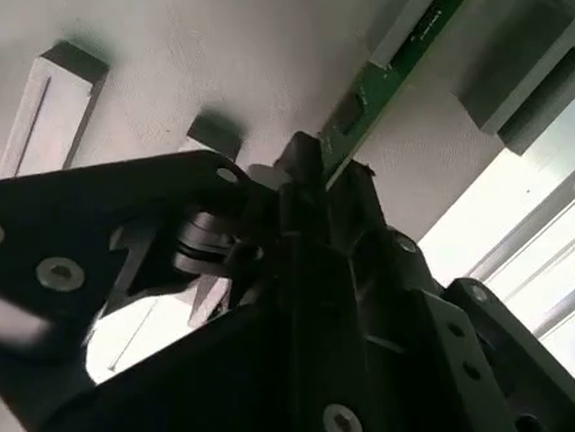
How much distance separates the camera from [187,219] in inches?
4.20

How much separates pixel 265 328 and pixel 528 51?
102mm

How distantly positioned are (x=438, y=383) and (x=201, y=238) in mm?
55

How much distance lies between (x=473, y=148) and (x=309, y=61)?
0.060m

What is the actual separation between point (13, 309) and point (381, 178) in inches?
5.00

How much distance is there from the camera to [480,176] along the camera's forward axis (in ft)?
0.583

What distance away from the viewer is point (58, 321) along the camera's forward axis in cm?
6.8

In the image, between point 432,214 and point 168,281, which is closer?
point 168,281

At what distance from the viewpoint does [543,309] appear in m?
0.210

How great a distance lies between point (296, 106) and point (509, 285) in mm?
114

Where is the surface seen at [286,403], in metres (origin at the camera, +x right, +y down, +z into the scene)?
(0.000, 0.024, 0.067)

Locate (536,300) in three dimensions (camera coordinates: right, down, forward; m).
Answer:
(0.100, 0.034, 0.208)

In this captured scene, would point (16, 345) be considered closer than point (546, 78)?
Yes

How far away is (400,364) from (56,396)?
56 millimetres

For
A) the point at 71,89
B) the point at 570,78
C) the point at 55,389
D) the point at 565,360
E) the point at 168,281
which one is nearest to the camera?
the point at 55,389

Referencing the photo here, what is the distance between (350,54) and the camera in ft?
0.492

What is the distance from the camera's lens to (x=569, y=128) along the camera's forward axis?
0.167 m

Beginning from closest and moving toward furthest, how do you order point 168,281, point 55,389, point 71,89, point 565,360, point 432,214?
1. point 55,389
2. point 168,281
3. point 71,89
4. point 432,214
5. point 565,360

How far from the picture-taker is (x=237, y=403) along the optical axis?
0.071 m

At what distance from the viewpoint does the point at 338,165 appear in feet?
0.488

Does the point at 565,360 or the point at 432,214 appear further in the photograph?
the point at 565,360

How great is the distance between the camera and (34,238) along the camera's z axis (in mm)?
77

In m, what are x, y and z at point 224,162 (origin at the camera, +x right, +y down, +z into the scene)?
(-0.015, -0.012, 0.120)
